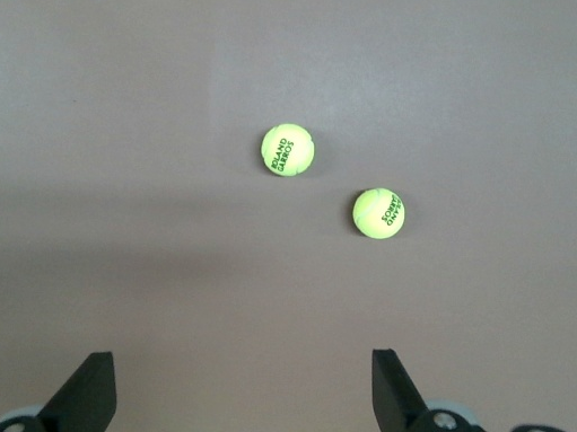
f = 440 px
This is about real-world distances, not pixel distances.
The point at (210, 252) lies at a distance from the point at (141, 67) of about 0.272 meters.
The scene depth at the point at (505, 93) is 0.608 meters.
The distance from the camera to the point at (154, 106) is 0.584 meters.
The vector from the point at (505, 93) to the point at (154, 106) has a length of 0.485 meters.
The point at (29, 245) sits 0.610 meters from the camera.
Relative to the camera, the point at (210, 252) sits at a depth of 0.626 meters.
